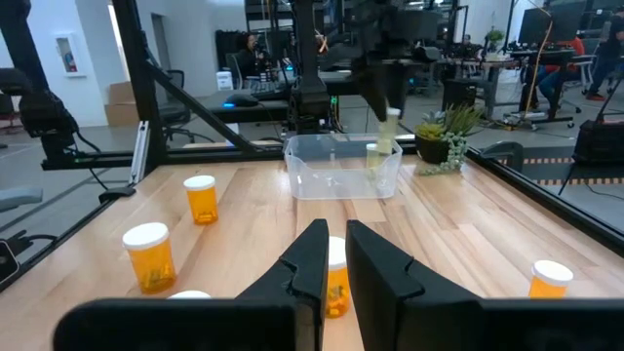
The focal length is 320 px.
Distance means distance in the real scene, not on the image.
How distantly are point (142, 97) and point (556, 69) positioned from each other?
437.7 centimetres

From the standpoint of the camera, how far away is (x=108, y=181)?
680 mm

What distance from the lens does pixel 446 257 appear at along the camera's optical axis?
1.251 ft

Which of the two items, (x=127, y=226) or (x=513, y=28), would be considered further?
(x=513, y=28)

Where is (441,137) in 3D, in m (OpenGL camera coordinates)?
(0.273, 0.084, -0.657)

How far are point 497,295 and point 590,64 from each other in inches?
198.28

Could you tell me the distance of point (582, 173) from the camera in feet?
8.852

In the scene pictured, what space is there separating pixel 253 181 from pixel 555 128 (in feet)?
14.090

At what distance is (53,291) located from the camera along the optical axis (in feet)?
1.152

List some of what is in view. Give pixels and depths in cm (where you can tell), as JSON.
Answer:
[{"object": "green potted plant", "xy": [444, 131], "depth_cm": 66.3}, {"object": "clear bin", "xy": [343, 166]}]

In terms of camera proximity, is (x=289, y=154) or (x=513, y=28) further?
(x=513, y=28)

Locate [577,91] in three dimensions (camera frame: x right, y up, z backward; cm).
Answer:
(343.0, 111.9, -402.9)

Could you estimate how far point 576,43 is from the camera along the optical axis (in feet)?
11.390

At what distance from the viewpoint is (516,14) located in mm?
3646

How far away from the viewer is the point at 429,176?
623mm

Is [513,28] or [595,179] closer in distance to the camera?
[595,179]

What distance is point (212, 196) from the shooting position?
475 mm

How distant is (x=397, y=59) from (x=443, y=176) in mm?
283
